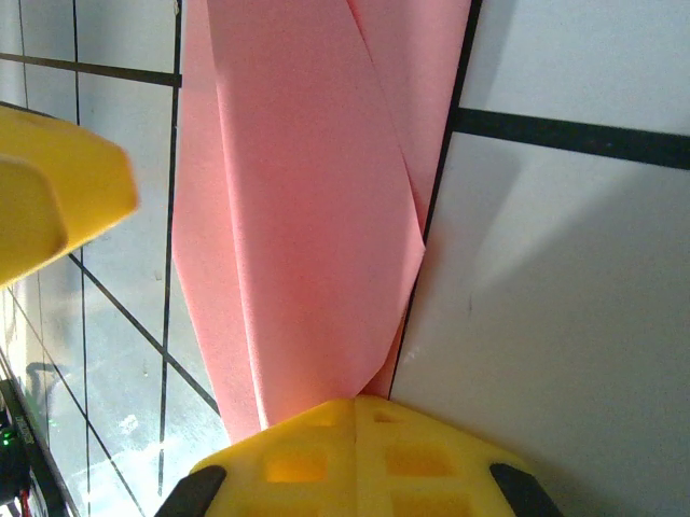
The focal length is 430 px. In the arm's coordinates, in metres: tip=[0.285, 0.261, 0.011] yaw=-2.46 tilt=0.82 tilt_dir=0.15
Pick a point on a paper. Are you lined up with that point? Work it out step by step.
Paper: at (315, 101)
Where the gripper would land if lowered vertically: (363, 415)
Gap right in the image ≈ -0.003 m
Gap up in the image ≈ 0.067 m
Image right, in the arm's axes = (cos(yaw), sin(yaw)) = (cos(-2.46), sin(-2.46)) = (-0.777, -0.630)
Image up, in the arm's axes = (-sin(yaw), cos(yaw)) = (0.630, -0.777)
Move = gap right × image right + gap up × image up = -0.003 × (-0.777, -0.630) + 0.067 × (0.630, -0.777) = (0.045, -0.050) m
Goal = tip + move = (0.285, 0.261) + (0.045, -0.050) = (0.330, 0.211) m
Length of the move = √(0.045² + (-0.050)²) = 0.067 m
Lined up (within 0.02 m)? 0.067 ≥ 0.02, so no
